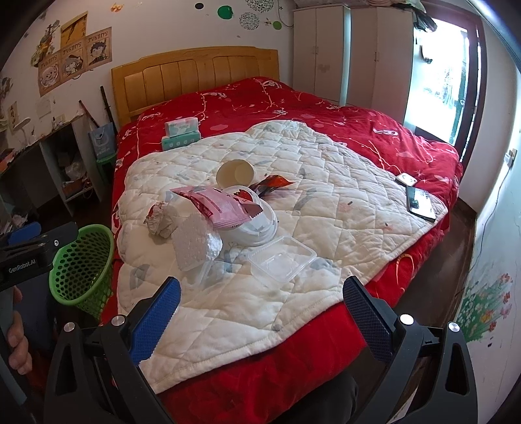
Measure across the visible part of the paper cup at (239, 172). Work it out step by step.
Physical span ≈ 7.9 cm
Endpoints: (216, 175), (255, 171)
Apparent span = √((255 − 216)² + (175 − 171)²) = 39 px
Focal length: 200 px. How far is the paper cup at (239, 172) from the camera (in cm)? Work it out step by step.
Depth = focal length × physical span / apparent span = 200 × 7.9 / 39 = 40.5 cm
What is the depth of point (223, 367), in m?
0.15
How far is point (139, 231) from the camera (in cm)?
31.8
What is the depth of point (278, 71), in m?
1.84
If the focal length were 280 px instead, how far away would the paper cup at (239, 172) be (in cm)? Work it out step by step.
Depth = focal length × physical span / apparent span = 280 × 7.9 / 39 = 56.7 cm
